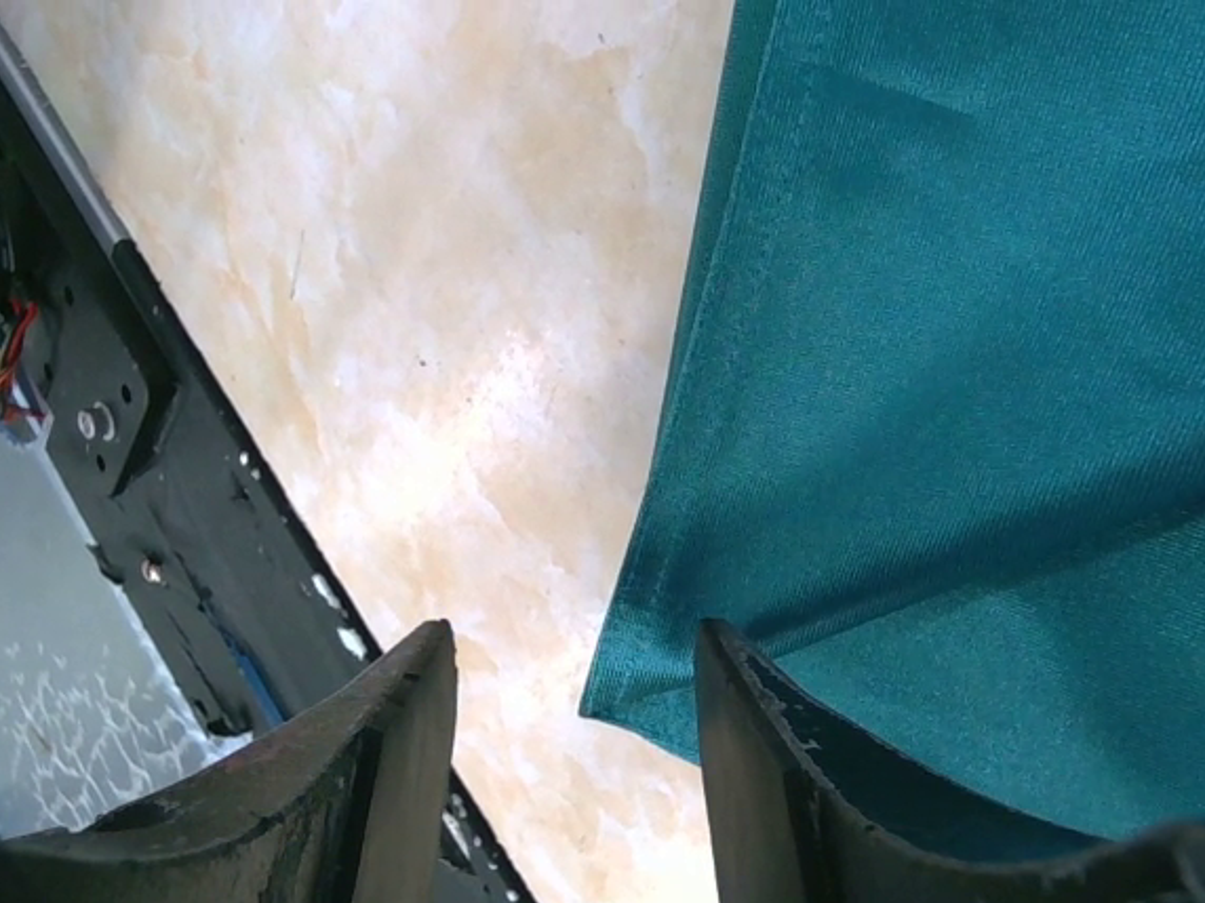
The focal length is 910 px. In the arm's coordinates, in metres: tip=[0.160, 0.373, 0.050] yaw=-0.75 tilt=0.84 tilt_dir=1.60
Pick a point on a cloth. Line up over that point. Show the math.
Cloth: at (1073, 472)
Spot straight below the gripper: (694, 572)
Error right in the picture ~ 0.063 m
Error up in the picture ~ 0.032 m
Picture right, in the arm's axes = (cos(yaw), sin(yaw)) = (cos(-0.75), sin(-0.75)) = (0.732, -0.682)
Picture up, in the arm's axes = (-sin(yaw), cos(yaw)) = (0.682, 0.732)
Move = error right * picture right + error up * picture up = 0.063 * (0.732, -0.682) + 0.032 * (0.682, 0.732) = (0.068, -0.020) m
New position = tip + move = (0.160, 0.373) + (0.068, -0.020) = (0.228, 0.353) m
Length of the move = sqrt(0.068**2 + (-0.020)**2) = 0.071 m
Lined up to begin with (within 0.02 m)? 0.071 >= 0.02, so no
